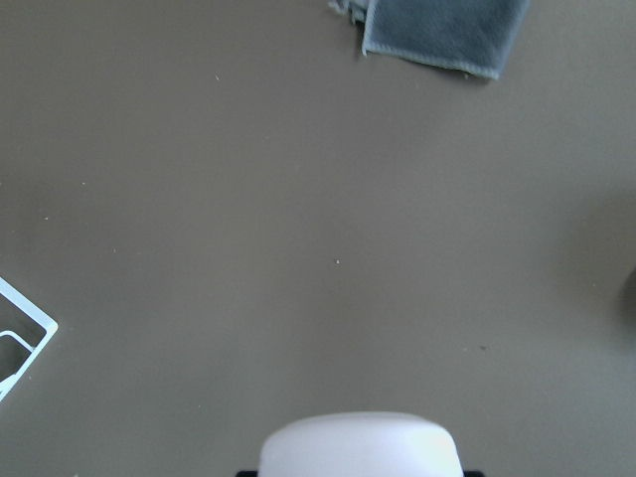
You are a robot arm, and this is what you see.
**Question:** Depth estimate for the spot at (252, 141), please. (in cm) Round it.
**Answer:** about 37 centimeters

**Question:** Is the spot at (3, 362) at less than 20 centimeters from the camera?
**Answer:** no

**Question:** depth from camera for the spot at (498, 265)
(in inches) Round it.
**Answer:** about 15 inches

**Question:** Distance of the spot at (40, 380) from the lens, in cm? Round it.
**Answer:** about 42 centimeters

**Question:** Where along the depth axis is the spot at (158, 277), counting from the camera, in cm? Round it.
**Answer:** about 39 centimeters

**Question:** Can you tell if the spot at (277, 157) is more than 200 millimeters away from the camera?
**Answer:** yes

